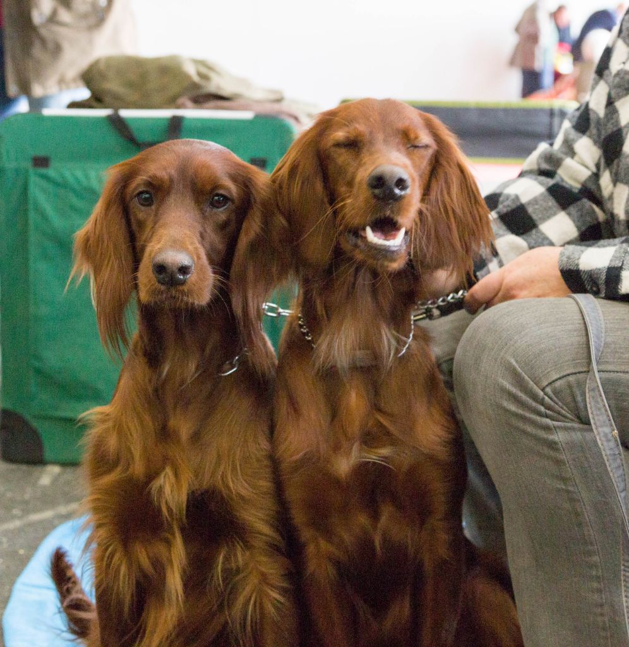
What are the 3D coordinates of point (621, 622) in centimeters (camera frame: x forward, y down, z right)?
(106, 43, 44)

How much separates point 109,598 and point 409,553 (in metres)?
0.54

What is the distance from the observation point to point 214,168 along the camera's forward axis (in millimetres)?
1286

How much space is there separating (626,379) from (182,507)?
725 mm

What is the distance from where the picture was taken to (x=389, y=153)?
1219 mm

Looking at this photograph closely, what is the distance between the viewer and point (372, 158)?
120cm

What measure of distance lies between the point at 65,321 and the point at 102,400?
282mm

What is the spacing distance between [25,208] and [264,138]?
0.78 m

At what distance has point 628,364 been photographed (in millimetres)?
1058

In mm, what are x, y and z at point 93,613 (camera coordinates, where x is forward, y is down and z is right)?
(1554, 608, -463)

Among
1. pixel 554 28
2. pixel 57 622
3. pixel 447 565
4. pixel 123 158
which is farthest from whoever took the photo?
pixel 554 28

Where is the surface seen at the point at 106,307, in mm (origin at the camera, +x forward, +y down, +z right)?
(1303, -28, -366)

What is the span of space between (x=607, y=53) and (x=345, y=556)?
43.8 inches

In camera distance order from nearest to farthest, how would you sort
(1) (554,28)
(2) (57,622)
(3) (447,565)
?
(3) (447,565) → (2) (57,622) → (1) (554,28)

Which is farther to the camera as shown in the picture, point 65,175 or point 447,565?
point 65,175

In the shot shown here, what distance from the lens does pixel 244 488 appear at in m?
1.26

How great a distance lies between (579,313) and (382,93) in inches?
201

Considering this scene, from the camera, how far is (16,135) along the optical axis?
2232mm

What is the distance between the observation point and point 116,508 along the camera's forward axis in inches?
49.8

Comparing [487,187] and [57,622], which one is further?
[487,187]

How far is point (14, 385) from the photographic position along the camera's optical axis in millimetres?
2391

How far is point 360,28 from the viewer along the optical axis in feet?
18.6

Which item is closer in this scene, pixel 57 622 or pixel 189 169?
pixel 189 169
